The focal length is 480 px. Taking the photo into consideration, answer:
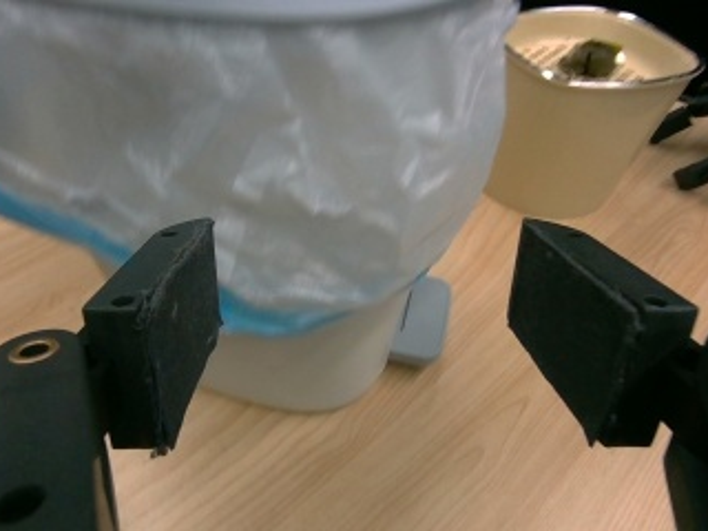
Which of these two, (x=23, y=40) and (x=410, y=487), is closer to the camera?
(x=23, y=40)

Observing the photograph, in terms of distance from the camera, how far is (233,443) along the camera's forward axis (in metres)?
0.290

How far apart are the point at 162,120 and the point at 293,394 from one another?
19.3cm

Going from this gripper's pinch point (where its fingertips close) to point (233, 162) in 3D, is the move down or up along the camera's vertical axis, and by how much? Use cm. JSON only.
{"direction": "up", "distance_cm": 3.2}

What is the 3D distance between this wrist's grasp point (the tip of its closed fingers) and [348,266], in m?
0.049

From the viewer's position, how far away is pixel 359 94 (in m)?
0.128

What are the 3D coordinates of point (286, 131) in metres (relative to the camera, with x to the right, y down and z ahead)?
(-0.019, -0.037, 0.134)

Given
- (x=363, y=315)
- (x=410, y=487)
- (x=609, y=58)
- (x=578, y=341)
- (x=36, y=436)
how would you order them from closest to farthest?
(x=36, y=436), (x=578, y=341), (x=363, y=315), (x=410, y=487), (x=609, y=58)

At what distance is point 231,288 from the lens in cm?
16.8

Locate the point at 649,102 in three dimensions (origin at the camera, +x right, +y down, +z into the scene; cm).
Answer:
(21.6, -11.9, 35.8)

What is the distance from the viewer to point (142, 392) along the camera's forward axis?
7.4cm

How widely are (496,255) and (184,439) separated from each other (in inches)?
10.90

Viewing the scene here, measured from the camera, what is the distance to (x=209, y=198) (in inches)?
5.91

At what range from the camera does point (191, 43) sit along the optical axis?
0.397 feet

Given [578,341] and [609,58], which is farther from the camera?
[609,58]

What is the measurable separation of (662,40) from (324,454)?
42.3 cm

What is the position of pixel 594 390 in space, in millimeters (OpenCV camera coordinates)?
(41, 21, 83)

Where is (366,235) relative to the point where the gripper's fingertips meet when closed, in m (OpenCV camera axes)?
(-0.001, -0.011, 0.040)

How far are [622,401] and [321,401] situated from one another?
0.764 feet

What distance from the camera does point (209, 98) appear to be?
0.129 meters

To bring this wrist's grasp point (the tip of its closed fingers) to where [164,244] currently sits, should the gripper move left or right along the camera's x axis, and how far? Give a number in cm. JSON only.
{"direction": "left", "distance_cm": 4.2}

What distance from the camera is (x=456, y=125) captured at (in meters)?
0.144

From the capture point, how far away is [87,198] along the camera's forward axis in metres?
0.160

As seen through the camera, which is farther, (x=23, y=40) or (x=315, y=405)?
(x=315, y=405)

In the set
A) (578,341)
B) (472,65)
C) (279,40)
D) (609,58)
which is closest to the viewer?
(578,341)

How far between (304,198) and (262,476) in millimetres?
200

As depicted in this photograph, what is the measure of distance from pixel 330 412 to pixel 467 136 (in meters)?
0.212
